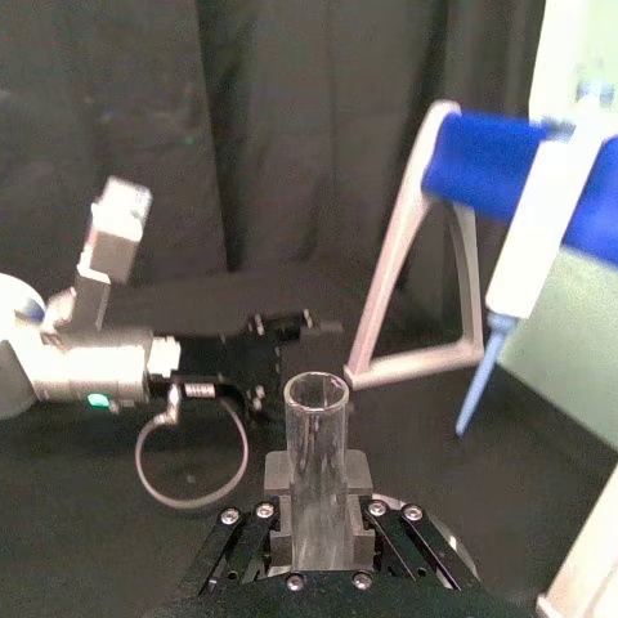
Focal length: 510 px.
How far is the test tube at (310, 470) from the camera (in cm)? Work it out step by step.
True span ~ 1.5 cm
Opposite edges: (290, 471), (345, 470)
Span in the image = sqrt((345 - 290)**2 + (471 - 470)**2) = 55 px
Depth = focal length * true span / span in the image = 510 * 1.5 / 55 = 13.9 cm
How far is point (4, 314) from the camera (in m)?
0.350
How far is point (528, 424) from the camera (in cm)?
48.0
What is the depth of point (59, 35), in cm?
61.1
